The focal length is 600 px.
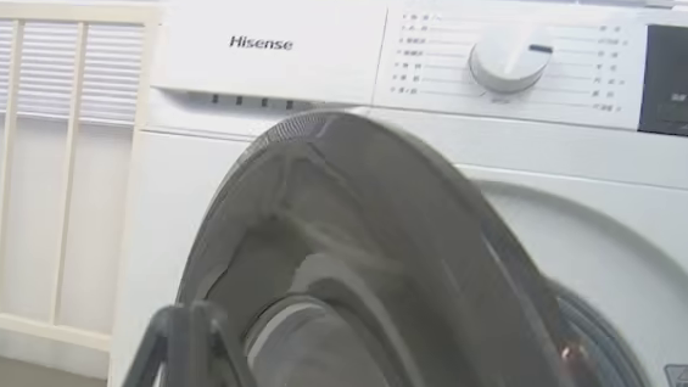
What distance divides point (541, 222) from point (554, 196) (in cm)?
2.3

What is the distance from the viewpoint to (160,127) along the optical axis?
0.557 metres

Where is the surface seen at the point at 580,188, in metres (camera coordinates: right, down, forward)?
(0.168, -0.002, 0.485)

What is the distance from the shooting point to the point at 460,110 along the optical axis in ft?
1.688

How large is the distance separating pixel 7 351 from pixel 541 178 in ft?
4.480

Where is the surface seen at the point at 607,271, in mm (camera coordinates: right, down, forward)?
(192, 61, 491)

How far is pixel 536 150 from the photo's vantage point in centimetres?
50.3

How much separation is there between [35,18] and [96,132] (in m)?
0.292

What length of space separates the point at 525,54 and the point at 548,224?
13.1 centimetres

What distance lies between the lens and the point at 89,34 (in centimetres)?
128.3

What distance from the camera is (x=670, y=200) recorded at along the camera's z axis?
0.490m

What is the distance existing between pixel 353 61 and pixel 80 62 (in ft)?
3.147

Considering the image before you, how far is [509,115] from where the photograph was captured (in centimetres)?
50.9

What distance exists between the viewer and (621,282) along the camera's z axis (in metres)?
0.492

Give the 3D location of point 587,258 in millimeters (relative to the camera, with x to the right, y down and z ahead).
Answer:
(178, 51, 491)

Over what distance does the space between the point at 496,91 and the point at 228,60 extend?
0.231 meters

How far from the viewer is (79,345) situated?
1354 millimetres

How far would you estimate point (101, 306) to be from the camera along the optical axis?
1.284 metres
